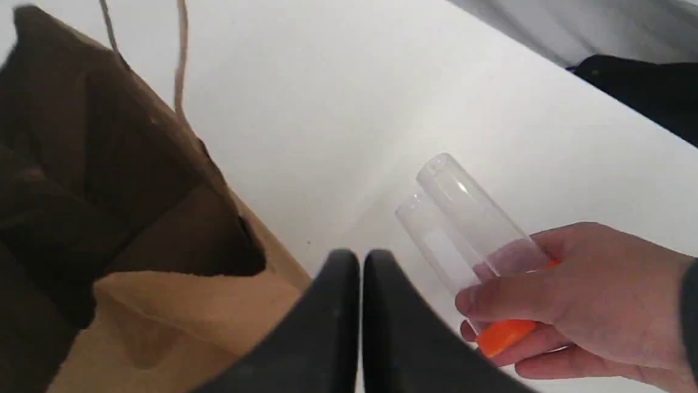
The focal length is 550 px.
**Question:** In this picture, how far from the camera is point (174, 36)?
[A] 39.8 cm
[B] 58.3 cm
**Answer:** [B] 58.3 cm

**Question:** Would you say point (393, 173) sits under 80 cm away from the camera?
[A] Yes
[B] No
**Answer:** [A] Yes

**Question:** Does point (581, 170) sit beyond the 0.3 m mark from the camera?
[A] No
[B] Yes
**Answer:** [B] Yes

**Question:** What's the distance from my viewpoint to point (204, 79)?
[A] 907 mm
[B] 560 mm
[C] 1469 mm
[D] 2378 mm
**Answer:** [B] 560 mm

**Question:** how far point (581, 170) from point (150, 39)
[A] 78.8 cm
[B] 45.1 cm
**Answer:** [B] 45.1 cm

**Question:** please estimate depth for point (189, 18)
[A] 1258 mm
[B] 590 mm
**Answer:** [B] 590 mm

